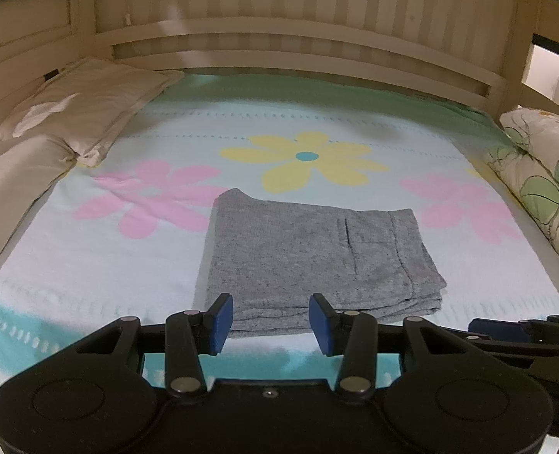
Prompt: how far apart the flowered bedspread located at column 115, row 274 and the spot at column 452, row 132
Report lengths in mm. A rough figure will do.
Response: 1124 mm

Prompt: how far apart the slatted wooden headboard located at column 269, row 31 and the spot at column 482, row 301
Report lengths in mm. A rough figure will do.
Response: 1149 mm

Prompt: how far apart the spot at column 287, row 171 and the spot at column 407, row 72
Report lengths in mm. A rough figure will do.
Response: 928 mm

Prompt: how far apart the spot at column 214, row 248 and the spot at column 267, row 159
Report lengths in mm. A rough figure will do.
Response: 277 mm

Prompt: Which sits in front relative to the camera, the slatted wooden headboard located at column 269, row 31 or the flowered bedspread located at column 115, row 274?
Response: the flowered bedspread

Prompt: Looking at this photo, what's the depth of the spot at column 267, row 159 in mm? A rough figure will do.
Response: 586 mm

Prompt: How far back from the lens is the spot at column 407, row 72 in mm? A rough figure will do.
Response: 1035 mm

